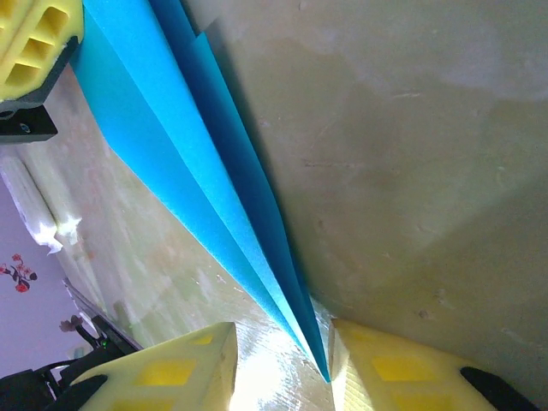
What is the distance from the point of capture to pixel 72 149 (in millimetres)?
211

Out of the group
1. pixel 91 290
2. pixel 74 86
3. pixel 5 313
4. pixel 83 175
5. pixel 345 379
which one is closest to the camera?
pixel 345 379

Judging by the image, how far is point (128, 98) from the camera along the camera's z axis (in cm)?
11.8

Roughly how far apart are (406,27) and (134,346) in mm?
398

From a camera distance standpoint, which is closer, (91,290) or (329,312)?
(329,312)

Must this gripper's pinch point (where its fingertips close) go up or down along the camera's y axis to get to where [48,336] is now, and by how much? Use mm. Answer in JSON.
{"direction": "down", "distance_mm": 211}

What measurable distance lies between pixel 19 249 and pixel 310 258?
68.7 cm

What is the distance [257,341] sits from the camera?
0.132m

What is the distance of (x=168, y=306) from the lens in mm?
200

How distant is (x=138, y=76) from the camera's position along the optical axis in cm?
10.2

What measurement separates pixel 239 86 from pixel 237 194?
2.7 cm

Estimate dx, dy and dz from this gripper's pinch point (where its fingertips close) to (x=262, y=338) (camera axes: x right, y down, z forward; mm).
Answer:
(-7, 15, 35)

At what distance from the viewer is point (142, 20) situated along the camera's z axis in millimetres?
86

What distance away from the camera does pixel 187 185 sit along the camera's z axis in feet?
0.370

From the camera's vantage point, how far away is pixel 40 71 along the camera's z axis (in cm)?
12.3

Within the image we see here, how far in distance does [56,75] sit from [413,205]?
0.473 ft

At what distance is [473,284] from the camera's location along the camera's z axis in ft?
0.194

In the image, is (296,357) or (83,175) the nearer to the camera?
(296,357)

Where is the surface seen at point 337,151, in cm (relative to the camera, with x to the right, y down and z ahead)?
(1.3, -1.1, 6.8)

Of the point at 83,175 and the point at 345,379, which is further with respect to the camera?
the point at 83,175

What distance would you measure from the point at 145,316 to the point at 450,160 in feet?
0.843

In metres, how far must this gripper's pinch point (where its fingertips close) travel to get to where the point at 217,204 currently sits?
0.042

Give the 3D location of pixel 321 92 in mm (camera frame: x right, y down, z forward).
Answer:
(9, -22, 65)

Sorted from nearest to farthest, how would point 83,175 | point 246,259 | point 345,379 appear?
point 345,379, point 246,259, point 83,175

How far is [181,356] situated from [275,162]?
0.049 metres

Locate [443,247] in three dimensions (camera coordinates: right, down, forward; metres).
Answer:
(0.030, 0.007, 0.060)

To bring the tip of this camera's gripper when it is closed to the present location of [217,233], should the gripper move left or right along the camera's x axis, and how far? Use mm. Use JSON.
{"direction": "left", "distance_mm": 21}
